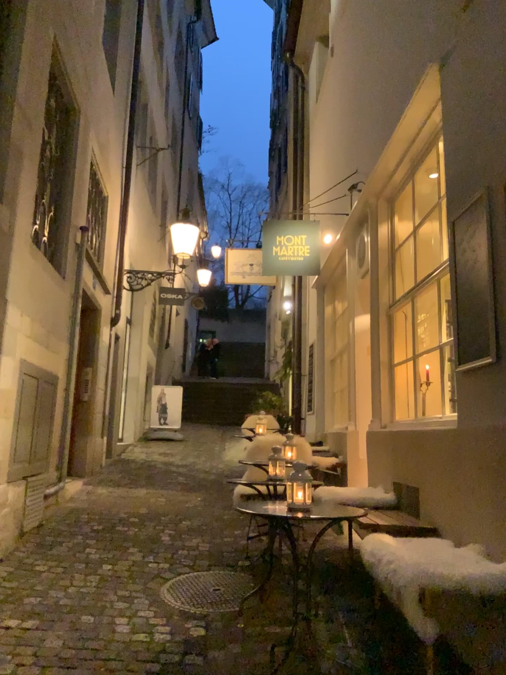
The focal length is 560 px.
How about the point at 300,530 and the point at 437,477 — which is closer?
the point at 437,477

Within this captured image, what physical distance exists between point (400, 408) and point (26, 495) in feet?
9.51

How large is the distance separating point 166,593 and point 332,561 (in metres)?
1.23

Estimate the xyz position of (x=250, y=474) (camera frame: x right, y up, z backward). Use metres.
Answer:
(-0.01, -1.19, -4.66)

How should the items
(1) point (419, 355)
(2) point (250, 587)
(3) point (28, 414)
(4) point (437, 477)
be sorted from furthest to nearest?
1. (3) point (28, 414)
2. (1) point (419, 355)
3. (2) point (250, 587)
4. (4) point (437, 477)

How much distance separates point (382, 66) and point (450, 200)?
1.95 metres

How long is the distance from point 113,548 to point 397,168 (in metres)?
3.55

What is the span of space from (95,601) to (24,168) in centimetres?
275

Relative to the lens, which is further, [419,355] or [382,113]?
[382,113]

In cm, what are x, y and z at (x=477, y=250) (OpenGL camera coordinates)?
(104, 37, -260)

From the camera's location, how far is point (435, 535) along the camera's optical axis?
2.93 meters

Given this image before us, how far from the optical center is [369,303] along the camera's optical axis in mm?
4918

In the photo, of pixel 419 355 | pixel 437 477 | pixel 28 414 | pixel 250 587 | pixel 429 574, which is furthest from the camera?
pixel 28 414

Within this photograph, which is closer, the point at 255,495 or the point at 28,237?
the point at 28,237

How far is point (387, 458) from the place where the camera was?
4.00 m

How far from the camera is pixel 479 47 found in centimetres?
257

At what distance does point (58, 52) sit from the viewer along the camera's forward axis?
15.0 ft

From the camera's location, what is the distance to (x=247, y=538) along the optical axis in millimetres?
4633

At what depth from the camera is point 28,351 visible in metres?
4.15

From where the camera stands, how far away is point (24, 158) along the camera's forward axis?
3.75 metres

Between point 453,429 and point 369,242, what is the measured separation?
8.17ft

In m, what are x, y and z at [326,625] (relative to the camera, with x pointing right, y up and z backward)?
(0.38, -1.50, -2.87)

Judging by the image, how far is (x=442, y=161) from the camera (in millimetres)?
2781
